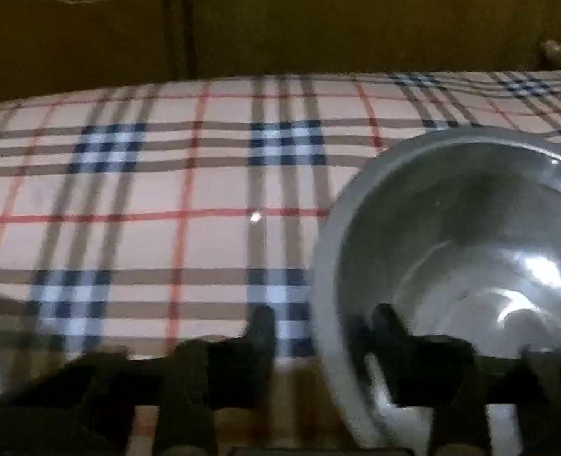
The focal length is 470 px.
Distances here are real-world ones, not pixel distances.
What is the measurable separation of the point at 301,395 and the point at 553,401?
4.53 inches

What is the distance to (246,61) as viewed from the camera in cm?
42.5

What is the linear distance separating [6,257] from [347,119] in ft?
0.668

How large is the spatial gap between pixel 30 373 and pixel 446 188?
0.638ft

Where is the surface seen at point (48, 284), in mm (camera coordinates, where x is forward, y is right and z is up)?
(197, -107, -26)

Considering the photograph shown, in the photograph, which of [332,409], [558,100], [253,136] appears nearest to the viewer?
[332,409]

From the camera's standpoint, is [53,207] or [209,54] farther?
[209,54]

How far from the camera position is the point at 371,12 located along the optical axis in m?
0.385

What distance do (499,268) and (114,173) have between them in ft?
0.652

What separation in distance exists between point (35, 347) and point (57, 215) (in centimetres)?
7.2

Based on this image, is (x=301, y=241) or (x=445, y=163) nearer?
(x=445, y=163)

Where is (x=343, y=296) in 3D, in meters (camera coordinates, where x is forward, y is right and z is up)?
(0.156, 0.021, -0.023)

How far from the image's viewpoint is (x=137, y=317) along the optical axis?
189 mm

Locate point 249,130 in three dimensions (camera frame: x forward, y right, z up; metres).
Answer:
(0.262, -0.018, 0.055)

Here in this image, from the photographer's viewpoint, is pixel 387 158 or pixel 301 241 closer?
pixel 387 158

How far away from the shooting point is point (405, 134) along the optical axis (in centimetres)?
26.1

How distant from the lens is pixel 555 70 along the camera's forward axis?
40.3 cm

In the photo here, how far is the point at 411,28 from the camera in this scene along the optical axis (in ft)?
1.294

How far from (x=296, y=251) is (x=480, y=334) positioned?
0.292 feet

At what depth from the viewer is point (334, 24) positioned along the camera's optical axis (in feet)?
1.294

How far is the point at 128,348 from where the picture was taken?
0.180 metres

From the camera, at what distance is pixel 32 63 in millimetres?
420

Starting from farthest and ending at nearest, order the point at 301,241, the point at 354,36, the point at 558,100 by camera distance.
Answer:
the point at 354,36
the point at 558,100
the point at 301,241
